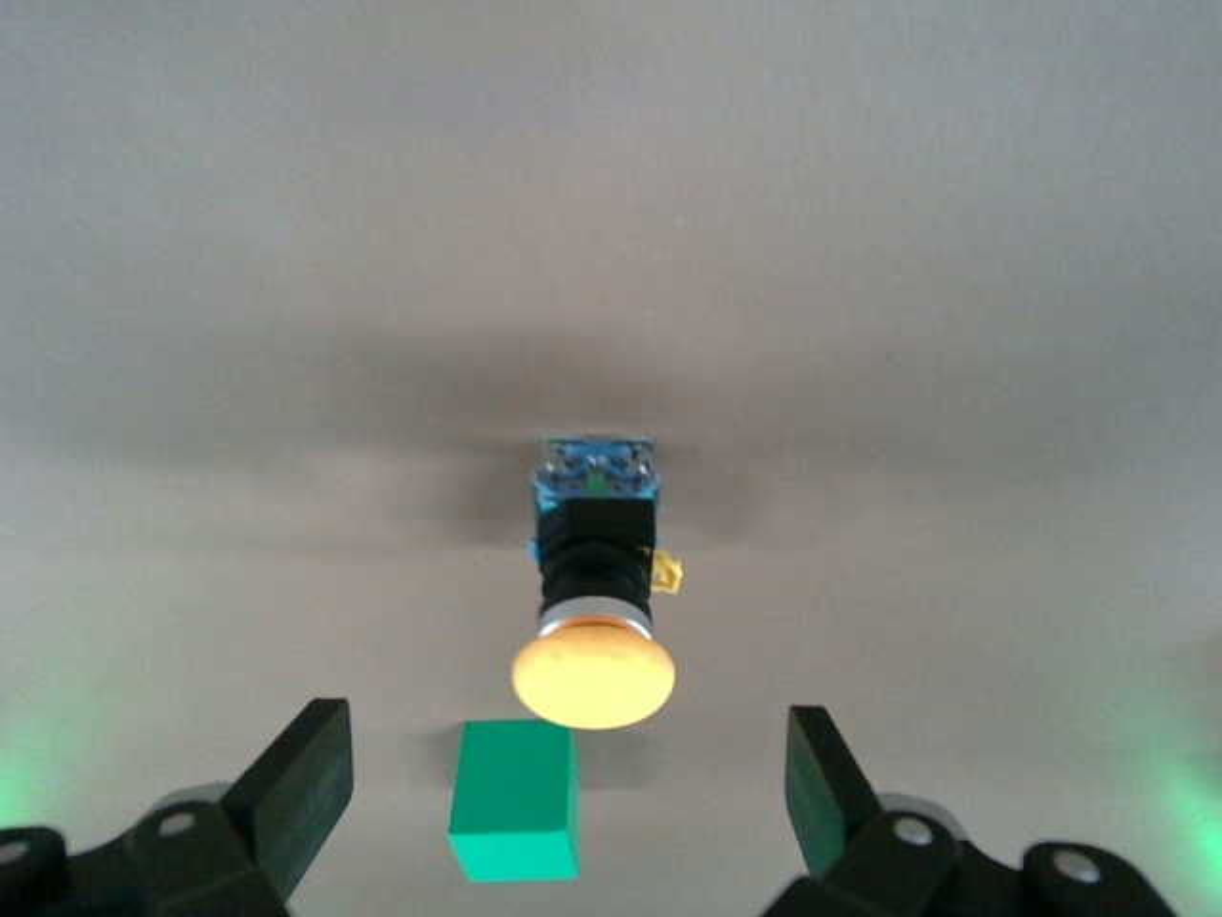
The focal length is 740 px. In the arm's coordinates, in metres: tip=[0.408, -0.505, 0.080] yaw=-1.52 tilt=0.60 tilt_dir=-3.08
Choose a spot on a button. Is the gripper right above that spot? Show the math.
Button: pixel (594, 574)
Where the gripper would land: (572, 684)
Error right in the image ≈ 0.006 m
Error up in the image ≈ 0.012 m
Image right, in the arm's axes = (cos(yaw), sin(yaw)) = (cos(-1.52), sin(-1.52)) = (0.051, -0.999)
Image up, in the arm's axes = (-sin(yaw), cos(yaw)) = (0.999, 0.051)
Move = error right × image right + error up × image up = 0.006 × (0.051, -0.999) + 0.012 × (0.999, 0.051) = (0.012, -0.005) m
New position = tip + move = (0.408, -0.505) + (0.012, -0.005) = (0.420, -0.510) m
Distance to move = √(0.012² + (-0.005)²) = 0.013 m
Lined up (within 0.02 m)? 0.013 < 0.02, so yes
